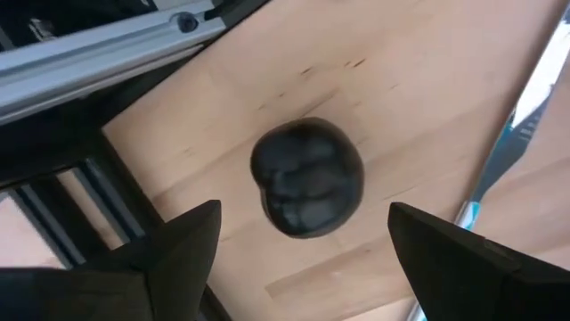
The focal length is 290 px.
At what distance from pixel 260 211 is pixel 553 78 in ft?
0.55

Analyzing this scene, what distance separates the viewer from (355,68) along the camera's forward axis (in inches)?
5.98

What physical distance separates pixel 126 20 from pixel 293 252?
157 mm

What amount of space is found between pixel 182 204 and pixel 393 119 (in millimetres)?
141

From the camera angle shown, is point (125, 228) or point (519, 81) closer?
point (519, 81)

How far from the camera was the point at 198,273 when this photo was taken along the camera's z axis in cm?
8.4

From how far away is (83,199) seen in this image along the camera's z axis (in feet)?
0.64

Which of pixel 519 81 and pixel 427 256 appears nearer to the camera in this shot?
pixel 427 256

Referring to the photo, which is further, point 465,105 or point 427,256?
point 465,105

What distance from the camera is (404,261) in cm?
9.4

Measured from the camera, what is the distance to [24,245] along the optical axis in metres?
0.21

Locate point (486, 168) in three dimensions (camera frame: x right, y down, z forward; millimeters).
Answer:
(109, 3, 152)

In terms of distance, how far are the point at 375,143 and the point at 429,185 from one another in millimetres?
39

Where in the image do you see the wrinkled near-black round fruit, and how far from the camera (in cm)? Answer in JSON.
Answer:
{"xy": [306, 176], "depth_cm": 12.0}

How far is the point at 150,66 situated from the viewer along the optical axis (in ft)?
0.49

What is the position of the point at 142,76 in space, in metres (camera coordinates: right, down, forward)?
(-0.084, -0.051, 0.172)

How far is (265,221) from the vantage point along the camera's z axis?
18.4 cm

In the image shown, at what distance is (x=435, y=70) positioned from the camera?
0.15m
